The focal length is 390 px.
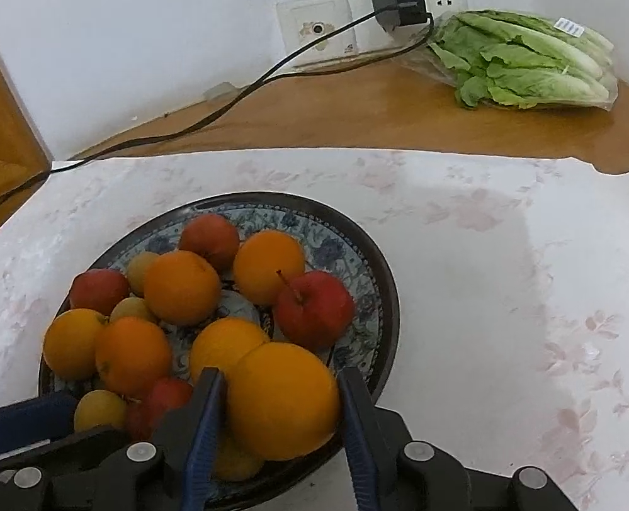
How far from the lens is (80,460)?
9.6cm

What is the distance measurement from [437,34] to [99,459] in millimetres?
421

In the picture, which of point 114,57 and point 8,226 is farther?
point 114,57

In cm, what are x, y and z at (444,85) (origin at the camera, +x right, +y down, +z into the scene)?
(13.5, -17.4, 35.7)

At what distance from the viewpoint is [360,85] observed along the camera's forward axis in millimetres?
382

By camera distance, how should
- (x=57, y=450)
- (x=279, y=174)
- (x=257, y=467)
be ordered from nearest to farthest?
(x=57, y=450) → (x=257, y=467) → (x=279, y=174)

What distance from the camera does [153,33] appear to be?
36.6cm

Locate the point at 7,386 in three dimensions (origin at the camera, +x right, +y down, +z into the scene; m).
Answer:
(-0.183, 0.076, 0.168)

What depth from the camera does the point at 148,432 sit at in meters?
0.115

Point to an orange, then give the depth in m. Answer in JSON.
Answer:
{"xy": [283, 399], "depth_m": 0.100}

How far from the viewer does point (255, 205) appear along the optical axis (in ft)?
0.726

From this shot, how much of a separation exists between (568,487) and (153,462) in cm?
13.6

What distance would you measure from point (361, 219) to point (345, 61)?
1.051 ft

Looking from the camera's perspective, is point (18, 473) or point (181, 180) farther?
point (181, 180)

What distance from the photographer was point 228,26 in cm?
39.2

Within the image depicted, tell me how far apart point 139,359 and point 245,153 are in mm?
214

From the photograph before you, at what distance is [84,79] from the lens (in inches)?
14.40

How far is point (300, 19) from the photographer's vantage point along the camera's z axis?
0.405 metres
